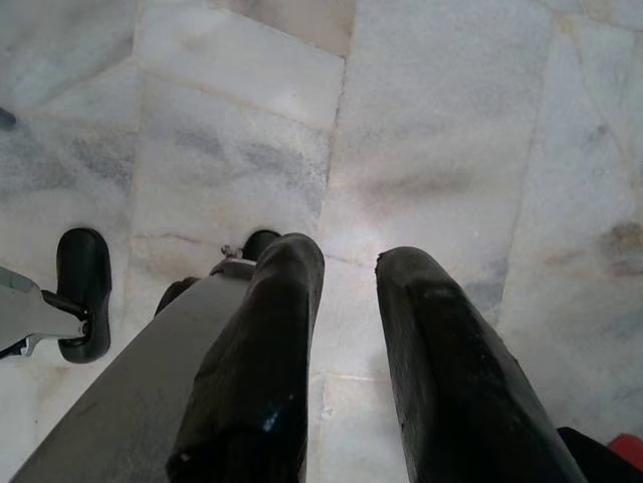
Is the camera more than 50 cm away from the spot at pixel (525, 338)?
Yes
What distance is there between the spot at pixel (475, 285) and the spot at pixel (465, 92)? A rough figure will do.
Around 31 cm
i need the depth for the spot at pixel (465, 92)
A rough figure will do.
Around 65 cm
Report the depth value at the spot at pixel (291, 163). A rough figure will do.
Around 63 cm
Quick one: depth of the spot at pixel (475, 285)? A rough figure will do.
Around 67 cm
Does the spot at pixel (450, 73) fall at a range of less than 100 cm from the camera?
Yes
